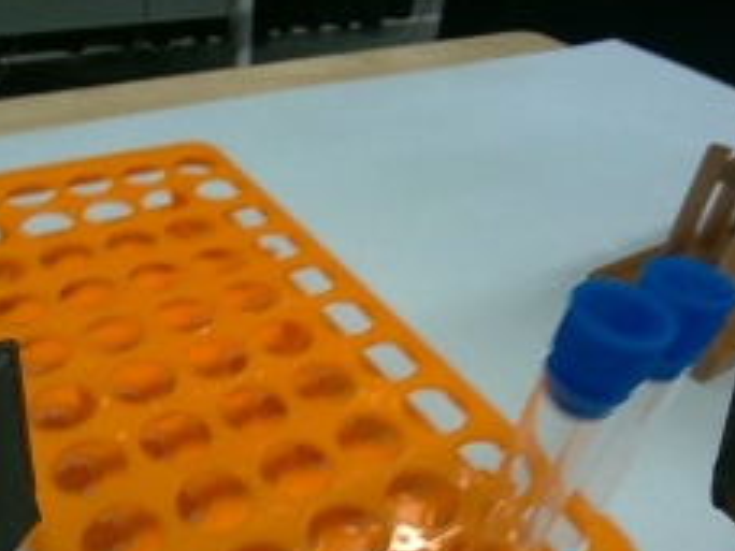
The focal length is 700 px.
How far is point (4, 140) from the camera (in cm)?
39.5
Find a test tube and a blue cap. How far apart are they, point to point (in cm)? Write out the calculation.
Test tube: at (697, 291), depth ≈ 12.3 cm
Blue cap: at (617, 330), depth ≈ 10.7 cm
Difference in the image plane ≈ 2.3 cm
Depth difference = 12.3 - 10.7 = 1.6 cm
Straight-line distance = √(difference in the image plane² + depth difference²) = √(2.3² + 1.6²) = 2.8 cm
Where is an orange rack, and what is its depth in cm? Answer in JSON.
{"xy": [265, 443], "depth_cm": 18.0}
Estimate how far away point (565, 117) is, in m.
0.498
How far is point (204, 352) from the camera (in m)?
0.207
